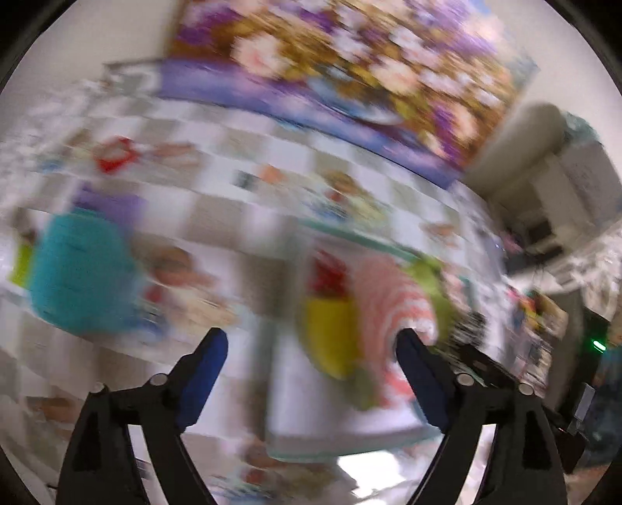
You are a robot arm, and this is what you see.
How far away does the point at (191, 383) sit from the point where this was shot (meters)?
0.069m
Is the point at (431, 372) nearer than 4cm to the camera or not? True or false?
false
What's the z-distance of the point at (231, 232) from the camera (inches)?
9.4in
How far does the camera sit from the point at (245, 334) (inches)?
8.3in
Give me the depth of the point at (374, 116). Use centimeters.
32.4cm
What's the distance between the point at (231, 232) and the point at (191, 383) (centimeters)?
19.2cm
